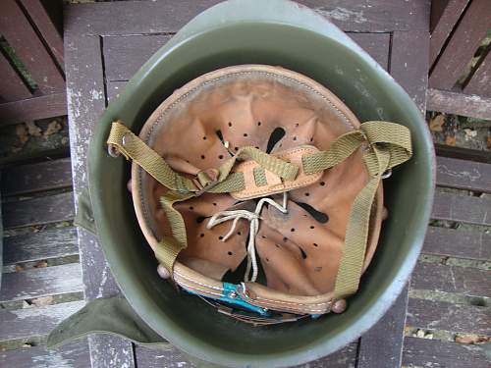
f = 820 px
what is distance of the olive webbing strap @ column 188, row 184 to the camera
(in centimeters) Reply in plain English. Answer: In camera coordinates, the olive webbing strap @ column 188, row 184 has a depth of 60.4 centimeters.
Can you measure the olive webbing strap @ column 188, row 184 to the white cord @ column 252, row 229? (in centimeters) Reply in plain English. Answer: The actual distance between the olive webbing strap @ column 188, row 184 and the white cord @ column 252, row 229 is close to 6.5 centimeters.
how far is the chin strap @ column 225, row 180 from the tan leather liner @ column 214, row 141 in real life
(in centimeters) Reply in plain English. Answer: In the real scene, the tan leather liner @ column 214, row 141 and the chin strap @ column 225, row 180 are separated by 3.5 centimeters, point to point.
